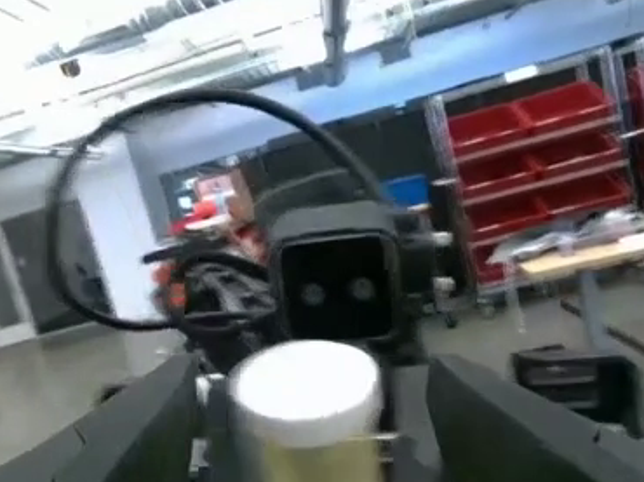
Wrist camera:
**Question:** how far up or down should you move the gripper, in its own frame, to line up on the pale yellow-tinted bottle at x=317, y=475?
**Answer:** Down 32 mm.

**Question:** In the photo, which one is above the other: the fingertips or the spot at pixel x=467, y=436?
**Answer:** The fingertips.

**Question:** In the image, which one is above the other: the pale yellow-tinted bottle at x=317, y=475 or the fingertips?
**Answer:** The fingertips.

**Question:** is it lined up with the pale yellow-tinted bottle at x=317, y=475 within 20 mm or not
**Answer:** No.

